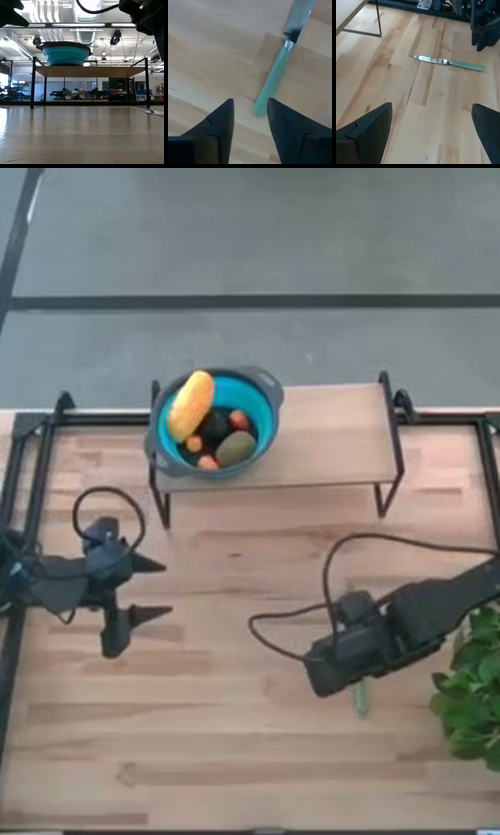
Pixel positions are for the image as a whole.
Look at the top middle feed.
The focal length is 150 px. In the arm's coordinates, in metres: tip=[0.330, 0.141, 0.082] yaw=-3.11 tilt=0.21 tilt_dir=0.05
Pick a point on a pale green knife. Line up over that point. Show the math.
Pale green knife: at (273, 79)
Where the gripper would land: (262, 72)
Error right in the image ~ 0.015 m
Error up in the image ~ -0.008 m
Image right, in the arm's axes = (cos(yaw), sin(yaw)) = (cos(-3.11), sin(-3.11)) = (-1.000, -0.032)
Image up, in the arm's axes = (-sin(yaw), cos(yaw)) = (0.032, -1.000)
Move = error right * image right + error up * image up = 0.015 * (-1.000, -0.032) + (-0.008) * (0.032, -1.000) = (-0.015, 0.008) m
Target = tip + move = (0.330, 0.141) + (-0.015, 0.008) = (0.315, 0.149) m
Length of the move = sqrt((-0.015)**2 + 0.008**2) = 0.017 m
Lined up before moving (within 0.02 m)? 0.017 < 0.02, so yes
